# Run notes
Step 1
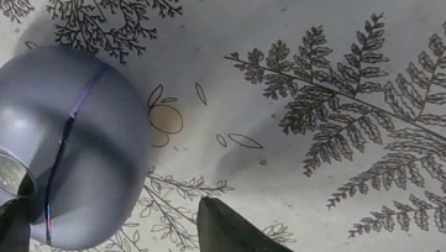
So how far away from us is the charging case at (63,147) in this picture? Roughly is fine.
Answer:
Approximately 123 millimeters
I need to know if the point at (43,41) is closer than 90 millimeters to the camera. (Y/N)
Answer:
N
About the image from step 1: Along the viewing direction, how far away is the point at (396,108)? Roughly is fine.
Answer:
Approximately 131 millimeters
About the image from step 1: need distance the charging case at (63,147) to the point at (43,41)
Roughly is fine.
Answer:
Approximately 33 millimeters
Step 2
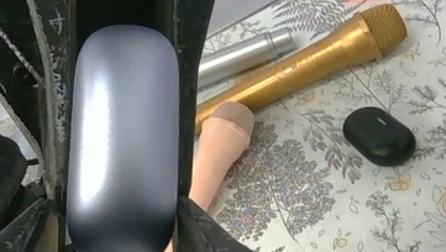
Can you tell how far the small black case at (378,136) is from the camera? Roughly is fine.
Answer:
Approximately 461 millimeters
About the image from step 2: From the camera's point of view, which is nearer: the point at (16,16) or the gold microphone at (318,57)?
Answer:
The point at (16,16)
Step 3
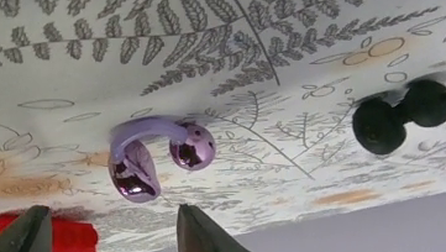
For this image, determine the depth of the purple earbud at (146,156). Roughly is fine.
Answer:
Approximately 150 millimeters
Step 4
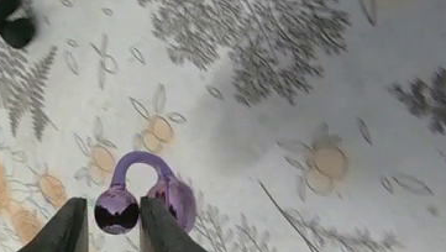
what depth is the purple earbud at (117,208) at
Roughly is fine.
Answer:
Approximately 143 millimeters
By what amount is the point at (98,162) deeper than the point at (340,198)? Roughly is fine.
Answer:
Approximately 54 millimeters
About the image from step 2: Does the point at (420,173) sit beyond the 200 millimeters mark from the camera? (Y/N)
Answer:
Y
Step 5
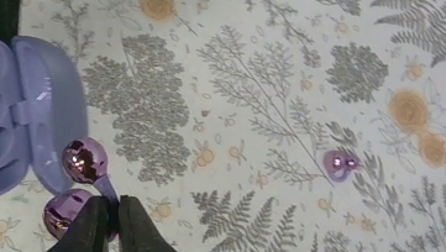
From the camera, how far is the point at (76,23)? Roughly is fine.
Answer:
Approximately 447 millimeters
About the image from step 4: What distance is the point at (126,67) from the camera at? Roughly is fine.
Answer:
Approximately 192 millimeters
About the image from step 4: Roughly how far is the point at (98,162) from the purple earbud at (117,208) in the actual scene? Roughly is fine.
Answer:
Approximately 78 millimeters
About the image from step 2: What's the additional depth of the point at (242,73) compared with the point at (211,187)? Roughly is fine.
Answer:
Approximately 136 millimeters
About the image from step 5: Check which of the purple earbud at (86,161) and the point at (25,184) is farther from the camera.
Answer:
The point at (25,184)
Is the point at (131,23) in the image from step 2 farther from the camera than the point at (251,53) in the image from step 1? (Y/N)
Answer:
Y
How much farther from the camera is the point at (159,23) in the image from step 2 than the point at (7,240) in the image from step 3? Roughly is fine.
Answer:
66 millimeters
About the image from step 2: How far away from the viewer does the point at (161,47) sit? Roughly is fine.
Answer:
Approximately 140 millimeters
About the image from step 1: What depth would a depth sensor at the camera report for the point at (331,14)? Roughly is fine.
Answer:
Approximately 120 millimeters
